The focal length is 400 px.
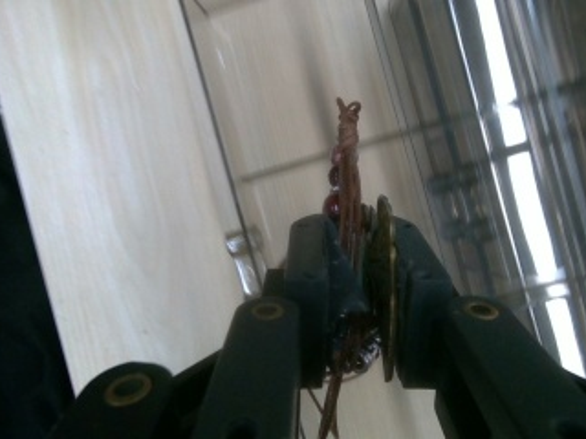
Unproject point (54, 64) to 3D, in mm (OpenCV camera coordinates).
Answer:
(-133, -86, 226)

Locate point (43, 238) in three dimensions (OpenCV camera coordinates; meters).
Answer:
(-0.143, 0.011, 0.233)

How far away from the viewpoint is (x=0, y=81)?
9.00 inches

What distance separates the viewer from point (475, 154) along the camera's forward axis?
0.217 m

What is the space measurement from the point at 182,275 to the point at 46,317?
161 mm

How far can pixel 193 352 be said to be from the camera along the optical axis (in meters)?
0.234

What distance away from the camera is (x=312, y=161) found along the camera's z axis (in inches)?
8.78

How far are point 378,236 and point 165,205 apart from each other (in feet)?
0.532

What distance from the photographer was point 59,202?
231 mm

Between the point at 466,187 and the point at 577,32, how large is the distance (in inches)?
4.07

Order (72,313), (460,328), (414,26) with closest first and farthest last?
(460,328) → (414,26) → (72,313)

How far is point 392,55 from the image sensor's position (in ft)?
0.708

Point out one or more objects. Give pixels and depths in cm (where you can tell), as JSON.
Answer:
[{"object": "twisted reddish-brown cord", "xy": [347, 145]}, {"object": "brass disc", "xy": [383, 275], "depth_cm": 8.8}]

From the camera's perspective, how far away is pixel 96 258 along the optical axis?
0.762 ft

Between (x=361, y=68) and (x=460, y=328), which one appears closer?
(x=460, y=328)

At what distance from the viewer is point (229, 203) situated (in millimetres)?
227

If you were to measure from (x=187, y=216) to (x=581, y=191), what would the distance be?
22.3 centimetres
